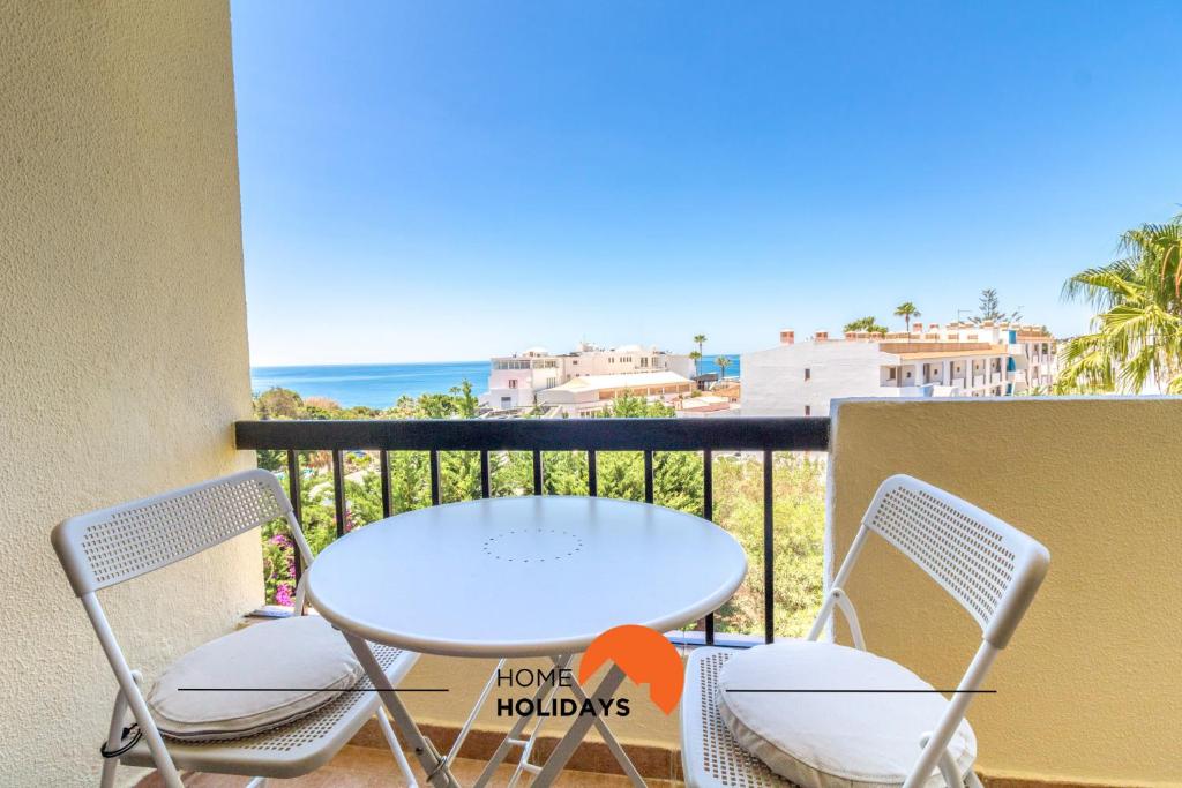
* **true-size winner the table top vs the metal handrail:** the metal handrail
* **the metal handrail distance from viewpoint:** 156 centimeters
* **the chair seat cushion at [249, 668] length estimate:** 37 centimeters
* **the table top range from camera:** 100 centimeters
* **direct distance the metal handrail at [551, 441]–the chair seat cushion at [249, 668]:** 78 centimeters
